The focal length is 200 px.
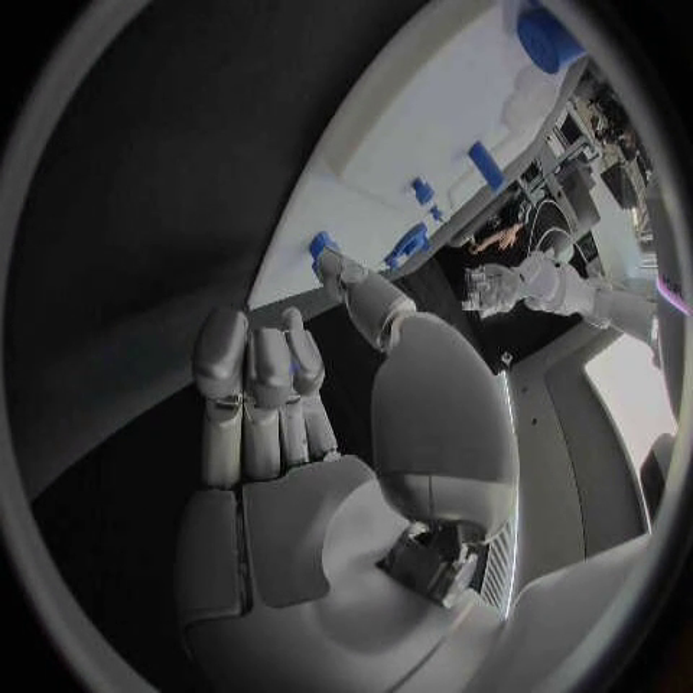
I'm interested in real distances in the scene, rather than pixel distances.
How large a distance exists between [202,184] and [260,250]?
57 millimetres

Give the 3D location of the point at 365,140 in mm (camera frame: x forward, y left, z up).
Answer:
(64, -11, 68)

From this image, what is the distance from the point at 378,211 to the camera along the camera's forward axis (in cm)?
15.8

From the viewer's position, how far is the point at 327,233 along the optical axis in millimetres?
135

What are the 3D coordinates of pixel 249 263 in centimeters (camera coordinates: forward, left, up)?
(11.3, 5.9, 4.2)

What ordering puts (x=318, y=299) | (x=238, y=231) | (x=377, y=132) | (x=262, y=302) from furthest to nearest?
1. (x=318, y=299)
2. (x=262, y=302)
3. (x=238, y=231)
4. (x=377, y=132)

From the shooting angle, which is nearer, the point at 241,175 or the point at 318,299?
the point at 241,175

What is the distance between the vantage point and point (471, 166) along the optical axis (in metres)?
0.173

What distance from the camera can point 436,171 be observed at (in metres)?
0.120

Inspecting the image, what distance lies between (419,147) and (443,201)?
194 millimetres

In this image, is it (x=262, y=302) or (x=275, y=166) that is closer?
(x=275, y=166)

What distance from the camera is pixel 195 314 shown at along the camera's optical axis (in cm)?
11.1

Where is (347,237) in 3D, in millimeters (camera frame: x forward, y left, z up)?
(165, -6, 77)

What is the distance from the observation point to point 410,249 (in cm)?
27.2

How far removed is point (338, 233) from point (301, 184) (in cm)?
6.8

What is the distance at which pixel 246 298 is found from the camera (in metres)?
0.143

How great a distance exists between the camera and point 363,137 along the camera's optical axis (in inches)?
2.50

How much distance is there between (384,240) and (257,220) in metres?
0.180

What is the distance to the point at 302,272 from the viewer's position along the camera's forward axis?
0.546ft

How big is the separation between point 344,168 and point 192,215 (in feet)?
0.222

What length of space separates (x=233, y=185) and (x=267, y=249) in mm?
49

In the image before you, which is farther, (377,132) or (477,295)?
(477,295)

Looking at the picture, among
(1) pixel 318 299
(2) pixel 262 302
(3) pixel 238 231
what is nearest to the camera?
(3) pixel 238 231
